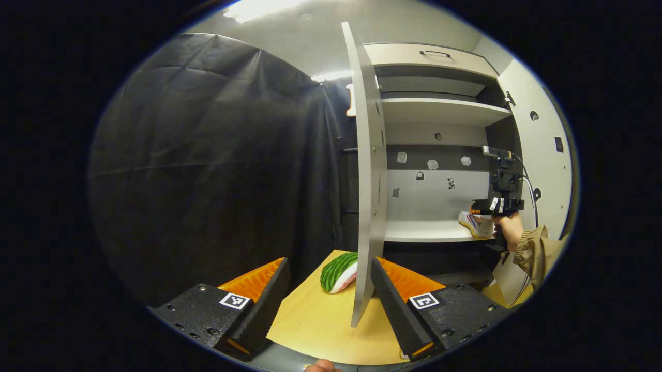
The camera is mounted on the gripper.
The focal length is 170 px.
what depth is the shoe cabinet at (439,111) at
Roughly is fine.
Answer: 15 in
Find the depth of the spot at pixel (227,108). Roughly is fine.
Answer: 17 in
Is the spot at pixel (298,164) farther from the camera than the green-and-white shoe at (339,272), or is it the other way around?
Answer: The spot at pixel (298,164)
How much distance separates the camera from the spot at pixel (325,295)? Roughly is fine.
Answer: 24 in
